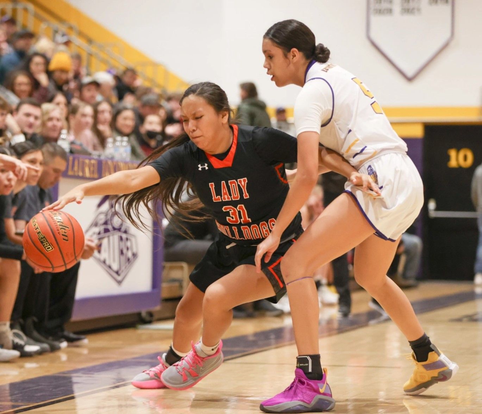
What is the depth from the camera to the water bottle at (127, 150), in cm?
1333.4
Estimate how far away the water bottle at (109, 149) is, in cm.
1354.1
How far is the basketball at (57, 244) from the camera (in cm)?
711.2
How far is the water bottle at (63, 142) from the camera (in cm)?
1218.9
